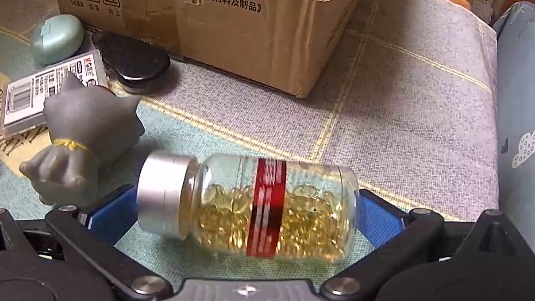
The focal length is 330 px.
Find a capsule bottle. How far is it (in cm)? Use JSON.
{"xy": [258, 206], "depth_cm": 11.4}
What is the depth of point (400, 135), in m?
0.208
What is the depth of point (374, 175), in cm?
18.7
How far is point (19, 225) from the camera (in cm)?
7.7
